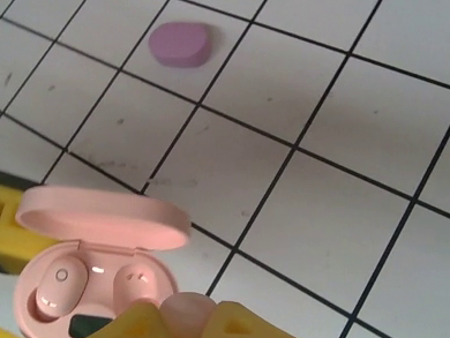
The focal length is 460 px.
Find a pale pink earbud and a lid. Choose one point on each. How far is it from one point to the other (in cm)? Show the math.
Pale pink earbud: pixel (135, 283), depth ≈ 16.8 cm
Lid: pixel (120, 219), depth ≈ 14.6 cm
Difference across the image ≈ 2.6 cm
Depth difference = 16.8 - 14.6 = 2.2 cm
Distance = sqrt(difference across the image^2 + depth difference^2) = sqrt(2.6^2 + 2.2^2) = 3.4 cm
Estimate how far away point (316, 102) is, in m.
0.395
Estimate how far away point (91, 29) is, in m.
0.505
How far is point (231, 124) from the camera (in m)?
0.411
